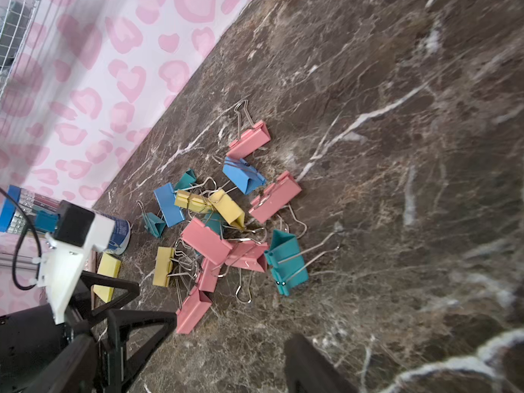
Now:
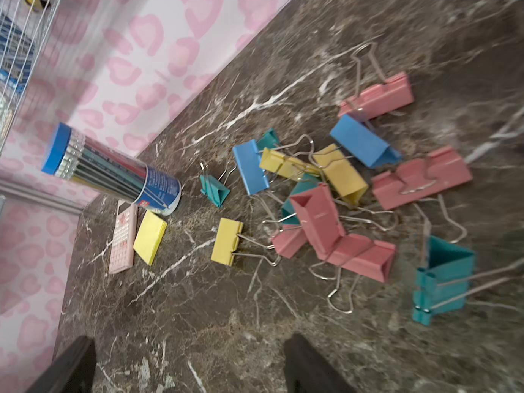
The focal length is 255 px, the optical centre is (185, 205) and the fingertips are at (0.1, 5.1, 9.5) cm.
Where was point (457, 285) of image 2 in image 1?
[294, 261]
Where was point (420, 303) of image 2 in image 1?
[277, 278]
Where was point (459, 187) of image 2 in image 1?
[298, 196]
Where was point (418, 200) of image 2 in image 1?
[278, 209]
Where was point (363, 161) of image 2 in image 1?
[241, 190]
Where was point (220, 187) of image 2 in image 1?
[158, 221]
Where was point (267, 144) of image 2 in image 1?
[184, 183]
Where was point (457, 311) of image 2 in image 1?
[307, 282]
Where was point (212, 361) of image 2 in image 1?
[162, 377]
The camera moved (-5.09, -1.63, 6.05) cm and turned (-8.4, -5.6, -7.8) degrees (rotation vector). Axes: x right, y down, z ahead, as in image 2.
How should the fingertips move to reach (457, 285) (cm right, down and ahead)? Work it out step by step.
Match in image 1: (294, 261)
Lens distortion: small
Without the rotation = (294, 261) rotated by (8.4, 5.6, 7.8) degrees = (315, 241)
Parallax in x = 315 − 457 = -142 px
Pixels from centre = 315 − 185 = 130 px
Depth = (focal length × move right − pixels from centre × move ahead) ÷ parallax = (255 × (-5.09) − 130 × 6.05) ÷ (-142) = (-1297.95 − 786.5) ÷ (-142) = -2084.45 ÷ (-142) = 14.7 cm
Right of the camera ≈ 15.7 cm
Down from the camera ≈ 4.3 cm
Offset = (right, down, depth) − fingertips = (15.7, 4.3, 14.7) − (0.1, 5.1, 9.5) = (15.6, -0.8, 5.2) cm
If I closed now, would that point be between the fingertips? no
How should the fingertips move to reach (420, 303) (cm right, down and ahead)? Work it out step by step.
Match in image 1: (277, 278)
Lens distortion: small
Without the rotation = (277, 278) rotated by (8.4, 5.6, 7.8) degrees = (294, 254)
Parallax in x = 294 − 420 = -126 px
Pixels from centre = 294 − 185 = 109 px
Depth = (focal length × move right − pixels from centre × move ahead) ÷ parallax = (255 × (-5.09) − 109 × 6.05) ÷ (-126) = (-1297.95 − 659.45) ÷ (-126) = -1957.4 ÷ (-126) = 15.5 cm
Right of the camera ≈ 14.3 cm
Down from the camera ≈ 5.6 cm
Offset = (right, down, depth) − fingertips = (14.3, 5.6, 15.5) − (0.1, 5.1, 9.5) = (14.2, 0.5, 6.0) cm
If I closed now, would that point be between the fingertips? no
